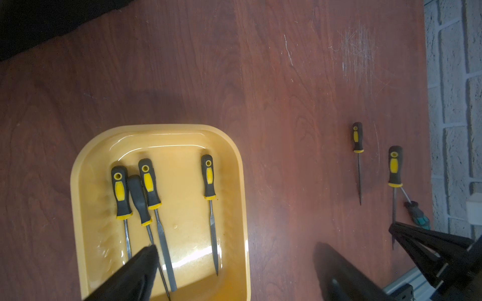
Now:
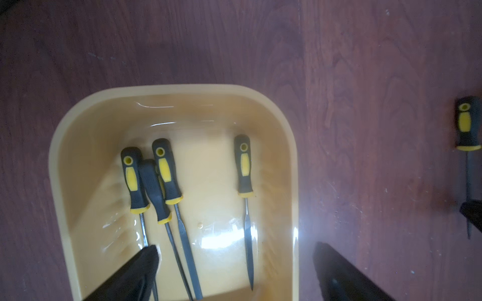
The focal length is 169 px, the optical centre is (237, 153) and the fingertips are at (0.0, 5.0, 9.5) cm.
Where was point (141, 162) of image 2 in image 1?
[128, 177]
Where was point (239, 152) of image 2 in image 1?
[205, 166]
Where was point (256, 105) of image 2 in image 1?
[216, 136]
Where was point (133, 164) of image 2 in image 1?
[122, 178]
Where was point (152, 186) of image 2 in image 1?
[138, 195]
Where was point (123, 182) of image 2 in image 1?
[112, 194]
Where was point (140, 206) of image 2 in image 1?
[126, 213]
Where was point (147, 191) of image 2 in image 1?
[133, 200]
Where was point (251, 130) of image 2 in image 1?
[213, 150]
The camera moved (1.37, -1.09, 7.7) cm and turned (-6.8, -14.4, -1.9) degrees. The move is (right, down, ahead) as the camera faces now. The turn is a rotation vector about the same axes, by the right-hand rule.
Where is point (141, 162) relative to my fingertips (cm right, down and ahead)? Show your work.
Same point in image 1: (128, 177)
Lens distortion: small
Without the rotation = (128, 177) rotated by (6.8, 14.4, 1.9) degrees = (181, 153)
Shift in x = 181 − 141 = 40 px
Pixels from centre = 181 − 237 = -56 px
Depth = (focal length × move right − pixels from centre × move ahead) ÷ shift = (169 × 1.37 − (-56) × 7.7) ÷ 40 = (231.53 − (-431.2)) ÷ 40 = 662.73 ÷ 40 = 16.6 cm
Right of the camera = (x − centre x) × depth ÷ focal length = (141 − 237) × 16.6 ÷ 169 = -9.4 cm
Down from the camera = (y − centre y) × depth ÷ focal length = (162 − 153) × 16.6 ÷ 169 = 0.9 cm
Offset = (right, down, depth) − fingertips = (-9.4, 0.9, 16.6) − (0.0, 5.0, 9.5) = (-9.4, -4.1, 7.1) cm
Between the fingers? no
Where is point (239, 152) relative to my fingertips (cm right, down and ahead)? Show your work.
Same point in image 1: (205, 166)
Lens distortion: small
Without the rotation = (205, 166) rotated by (6.8, 14.4, 1.9) degrees = (248, 145)
Shift in x = 248 − 239 = 9 px, too small to triangulate
Depth by eye ≈ 17.3 cm
Right of the camera = (x − centre x) × depth ÷ focal length = (239 − 237) × 17.3 ÷ 169 = 0.2 cm
Down from the camera = (y − centre y) × depth ÷ focal length = (152 − 153) × 17.3 ÷ 169 = -0.1 cm
Offset = (right, down, depth) − fingertips = (0.2, -0.1, 17.3) − (0.0, 5.0, 9.5) = (0.2, -5.1, 7.8) cm
Between the fingers? no
